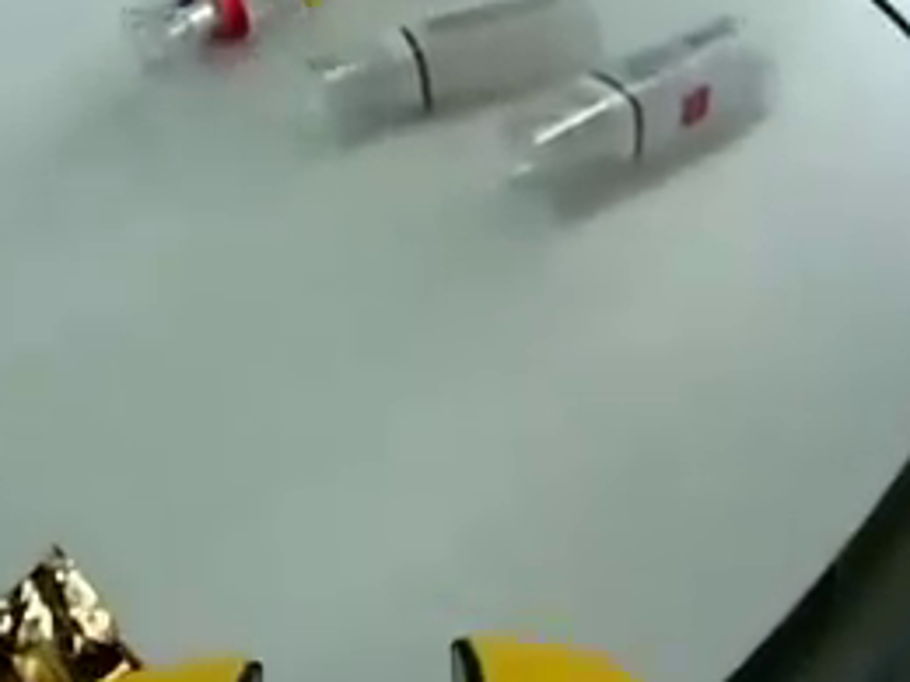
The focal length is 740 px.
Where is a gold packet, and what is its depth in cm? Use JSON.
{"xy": [12, 673], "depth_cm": 16.6}
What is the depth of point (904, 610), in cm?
13.6
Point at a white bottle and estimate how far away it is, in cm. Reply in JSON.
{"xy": [484, 54], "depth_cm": 27.6}
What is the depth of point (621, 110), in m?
0.229
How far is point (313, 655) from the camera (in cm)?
16.1
